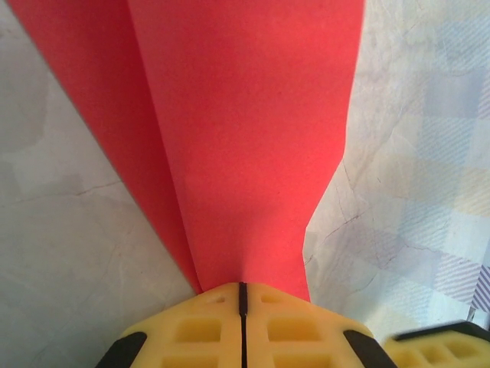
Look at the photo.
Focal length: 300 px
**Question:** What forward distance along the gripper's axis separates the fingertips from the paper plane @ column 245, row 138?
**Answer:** 0.4 in.

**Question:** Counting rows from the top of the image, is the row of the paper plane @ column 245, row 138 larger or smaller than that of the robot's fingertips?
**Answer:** Smaller.

